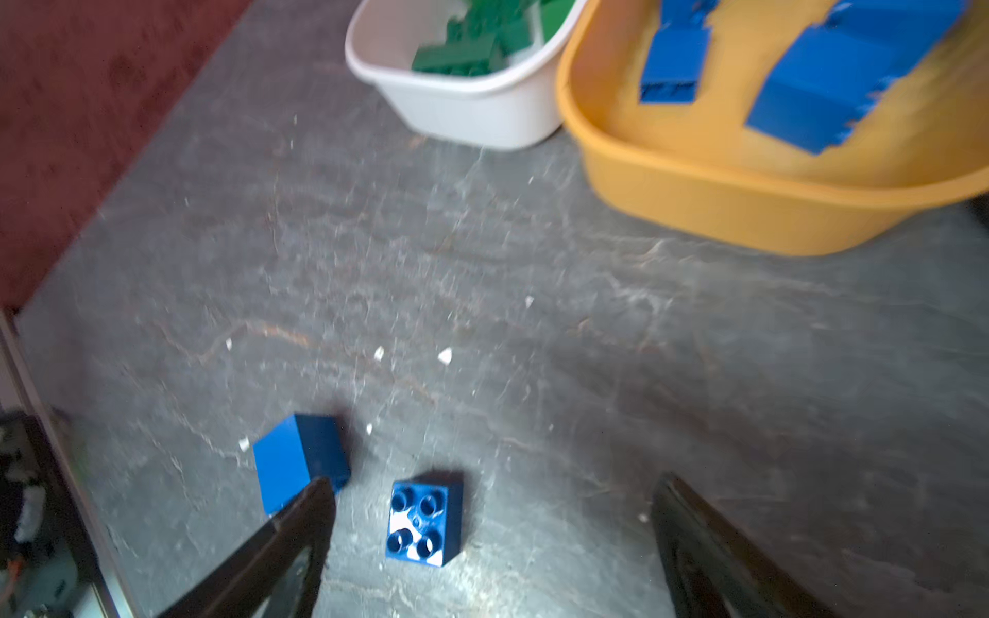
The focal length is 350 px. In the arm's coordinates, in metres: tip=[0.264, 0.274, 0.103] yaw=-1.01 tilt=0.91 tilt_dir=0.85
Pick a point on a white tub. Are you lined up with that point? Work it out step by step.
White tub: pixel (496, 110)
Going straight down, the gripper lands at: (547, 477)
Offset right in the picture ≈ -0.008 m
Offset up in the picture ≈ 0.180 m
Picture right, in the arm's axes = (cos(yaw), sin(yaw)) = (cos(-1.01), sin(-1.01)) = (0.532, -0.847)
Picture up, in the arm's axes = (-sin(yaw), cos(yaw)) = (0.847, 0.532)
Move = offset right * picture right + offset up * picture up = -0.008 * (0.532, -0.847) + 0.180 * (0.847, 0.532) = (0.148, 0.103) m
Target = tip + move = (0.264, 0.274) + (0.148, 0.103) = (0.412, 0.377) m
Distance to move = sqrt(0.148^2 + 0.103^2) = 0.180 m
Lined up (within 0.02 m)? 0.180 >= 0.02, so no
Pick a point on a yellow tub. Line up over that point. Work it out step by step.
Yellow tub: pixel (678, 164)
Going straight down, the gripper lands at: (547, 477)
Offset right in the picture ≈ 0.070 m
Offset up in the picture ≈ 0.106 m
Picture right, in the arm's axes = (cos(yaw), sin(yaw)) = (cos(-1.01), sin(-1.01)) = (0.532, -0.847)
Picture up, in the arm's axes = (-sin(yaw), cos(yaw)) = (0.847, 0.532)
Move = offset right * picture right + offset up * picture up = 0.070 * (0.532, -0.847) + 0.106 * (0.847, 0.532) = (0.127, -0.003) m
Target = tip + move = (0.264, 0.274) + (0.127, -0.003) = (0.391, 0.271) m
Distance to move = sqrt(0.127^2 + (-0.003)^2) = 0.127 m
Lined up already (within 0.02 m)? 0.127 >= 0.02, so no
